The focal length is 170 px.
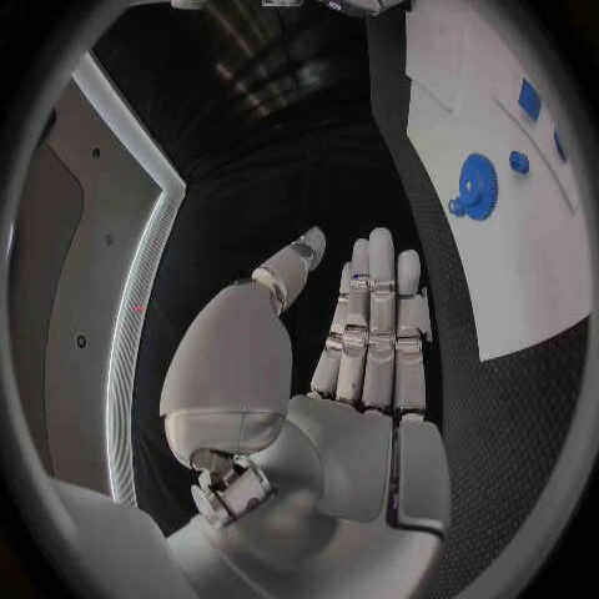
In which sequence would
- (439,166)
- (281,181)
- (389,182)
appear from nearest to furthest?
(439,166) → (389,182) → (281,181)

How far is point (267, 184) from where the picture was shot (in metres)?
0.95

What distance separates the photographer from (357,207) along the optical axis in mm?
688

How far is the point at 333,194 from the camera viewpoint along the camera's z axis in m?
0.75

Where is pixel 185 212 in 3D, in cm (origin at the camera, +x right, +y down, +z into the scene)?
(-110.2, -66.5, 131.8)

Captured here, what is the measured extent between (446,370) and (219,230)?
1.21m

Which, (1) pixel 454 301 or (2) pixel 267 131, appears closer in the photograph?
(1) pixel 454 301

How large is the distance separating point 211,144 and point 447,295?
1.77m

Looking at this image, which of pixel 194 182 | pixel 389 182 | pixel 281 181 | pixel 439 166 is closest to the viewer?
pixel 439 166

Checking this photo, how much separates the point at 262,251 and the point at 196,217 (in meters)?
0.85

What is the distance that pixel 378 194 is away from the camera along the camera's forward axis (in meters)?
0.67

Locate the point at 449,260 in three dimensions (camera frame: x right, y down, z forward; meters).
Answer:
(0.231, -0.050, 0.203)

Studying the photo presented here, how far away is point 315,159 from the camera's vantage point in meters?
0.86

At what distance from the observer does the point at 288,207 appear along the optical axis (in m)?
0.83

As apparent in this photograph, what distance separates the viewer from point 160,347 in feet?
3.23

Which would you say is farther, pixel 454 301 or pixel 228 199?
pixel 228 199

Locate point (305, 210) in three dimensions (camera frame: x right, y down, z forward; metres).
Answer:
(0.017, -0.352, 0.788)

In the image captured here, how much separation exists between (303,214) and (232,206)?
550mm

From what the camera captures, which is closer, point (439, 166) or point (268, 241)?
point (439, 166)

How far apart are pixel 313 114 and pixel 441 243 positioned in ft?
3.77

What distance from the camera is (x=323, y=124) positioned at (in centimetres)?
90.7

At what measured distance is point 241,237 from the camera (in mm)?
901

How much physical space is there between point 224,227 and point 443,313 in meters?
1.13
